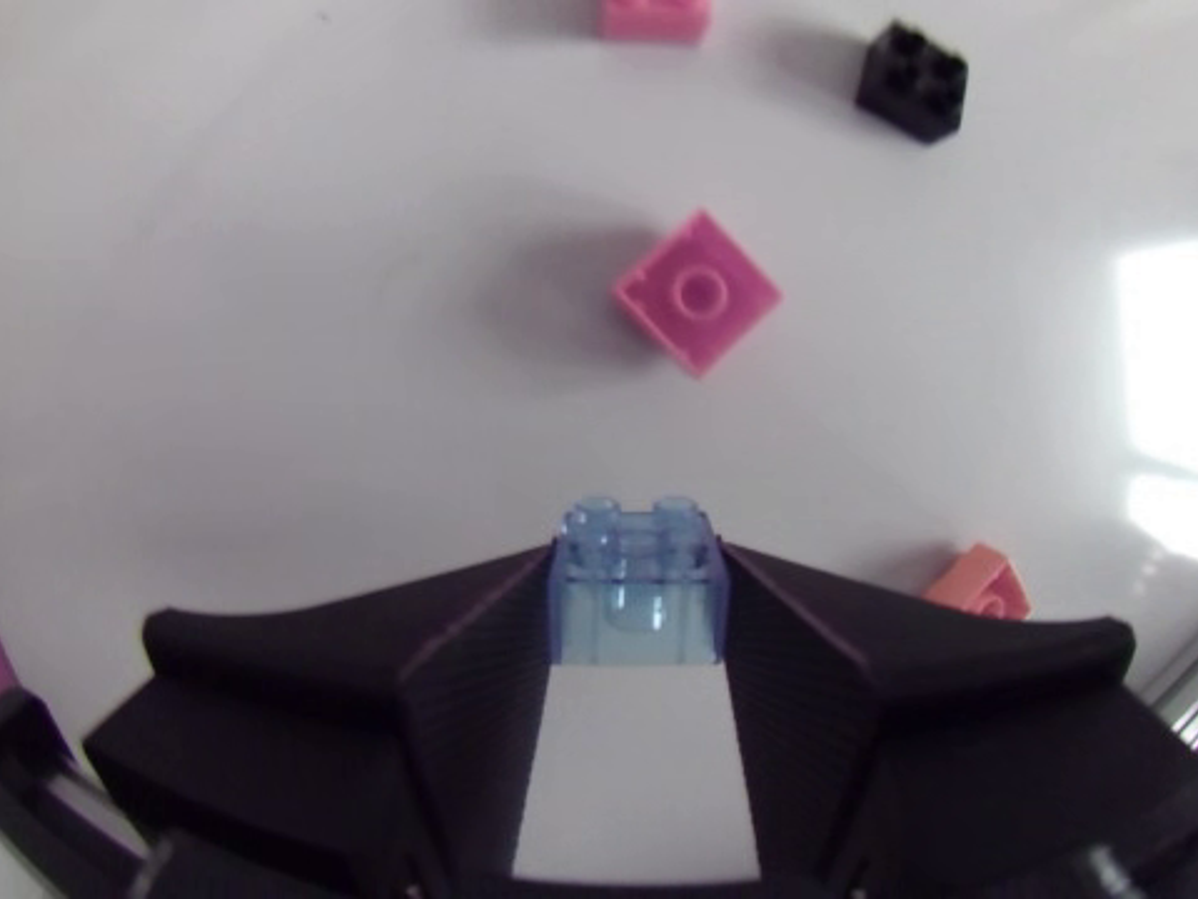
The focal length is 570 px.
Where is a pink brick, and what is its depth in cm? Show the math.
Pixel: (697, 295)
Endpoints: (652, 336), (742, 250)
Size in pixels = √((742 − 652)² + (336 − 250)²) = 124 px
Real size ≈ 3.2 cm
Depth = focal length × real size ÷ size in pixels = 570 × 3.2 ÷ 124 = 14.7 cm
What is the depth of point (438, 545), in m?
0.16
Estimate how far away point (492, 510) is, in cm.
16.0
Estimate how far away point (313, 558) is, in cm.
15.6
